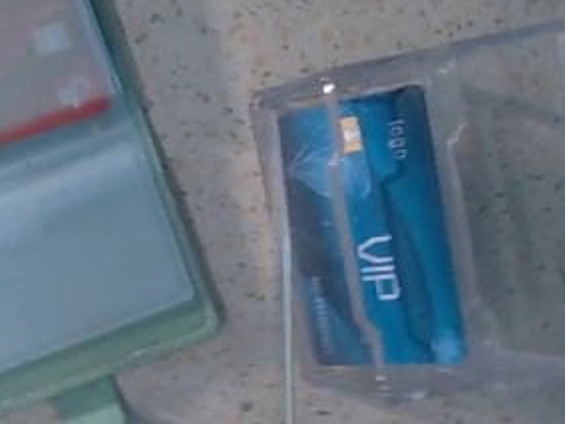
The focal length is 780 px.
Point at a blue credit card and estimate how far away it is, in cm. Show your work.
Position in the image: (388, 184)
Opposite edges: (346, 101), (391, 363)
Span in the image = sqrt((391 - 346)^2 + (363 - 101)^2) = 266 px
True span: about 8.5 cm
Depth = focal length * true span / span in the image = 780 * 8.5 / 266 = 24.9 cm
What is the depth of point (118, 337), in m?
0.26
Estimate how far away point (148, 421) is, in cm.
27.5
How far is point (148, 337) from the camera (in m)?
0.27
